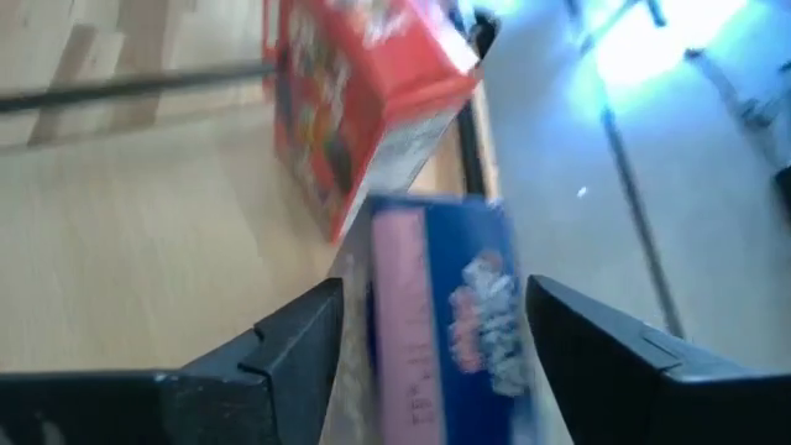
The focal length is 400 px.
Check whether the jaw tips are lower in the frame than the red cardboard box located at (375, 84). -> Yes
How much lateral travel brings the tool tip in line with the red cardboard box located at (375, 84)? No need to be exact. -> Left: 2 cm
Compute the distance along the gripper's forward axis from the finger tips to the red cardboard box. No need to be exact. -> About 4 cm
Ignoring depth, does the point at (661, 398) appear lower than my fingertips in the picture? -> Yes
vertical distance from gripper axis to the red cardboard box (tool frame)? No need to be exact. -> Up: 5 cm
